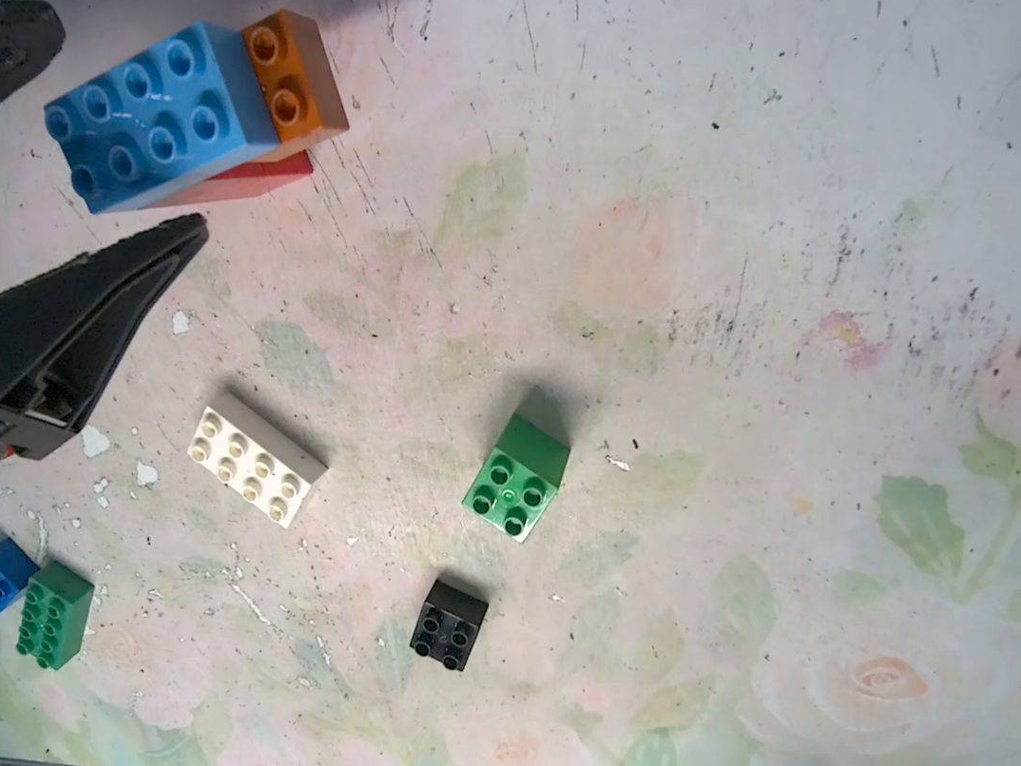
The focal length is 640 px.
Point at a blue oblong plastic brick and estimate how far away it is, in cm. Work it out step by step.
Position in the image: (166, 122)
Edge pixels: (68, 164), (255, 77)
Size in pixels = √((255 − 68)² + (164 − 77)²) = 206 px
Real size ≈ 6.7 cm
Depth = focal length × real size / size in pixels = 640 × 6.7 / 206 = 20.8 cm
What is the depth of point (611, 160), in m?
0.253
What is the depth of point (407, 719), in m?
0.389
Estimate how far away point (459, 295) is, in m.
0.288
